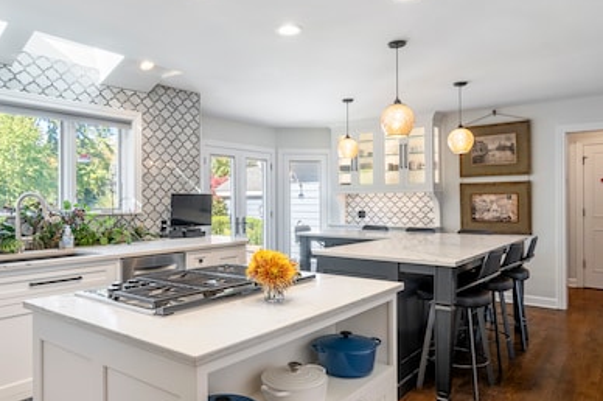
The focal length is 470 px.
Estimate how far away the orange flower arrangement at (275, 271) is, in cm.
172.0
